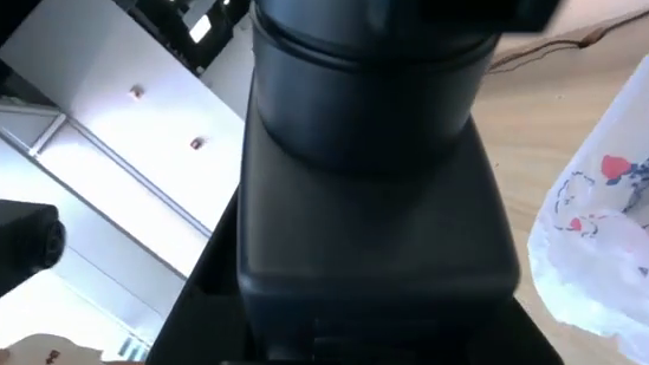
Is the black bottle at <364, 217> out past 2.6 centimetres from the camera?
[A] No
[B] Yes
B
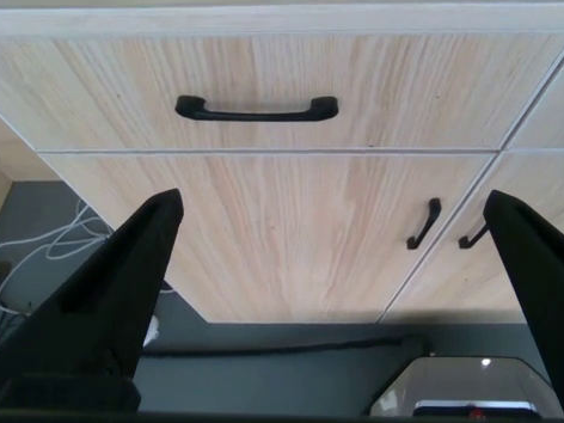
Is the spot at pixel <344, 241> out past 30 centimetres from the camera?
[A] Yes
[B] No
A
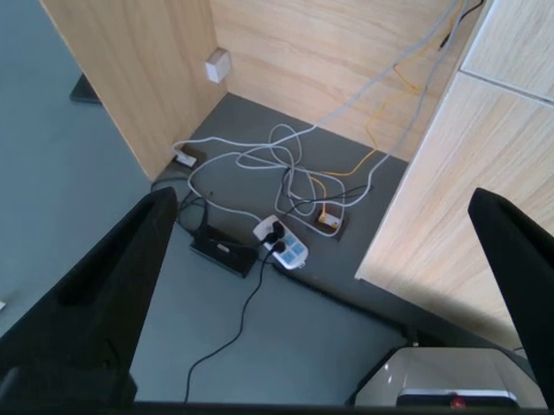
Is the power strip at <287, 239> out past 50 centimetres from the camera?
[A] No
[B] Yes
B
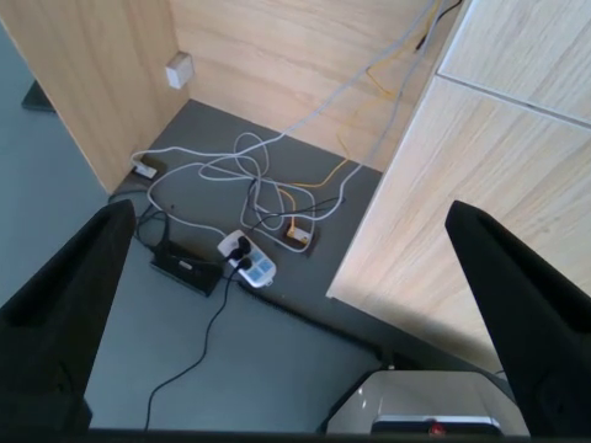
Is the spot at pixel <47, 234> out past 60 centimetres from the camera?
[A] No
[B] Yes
B
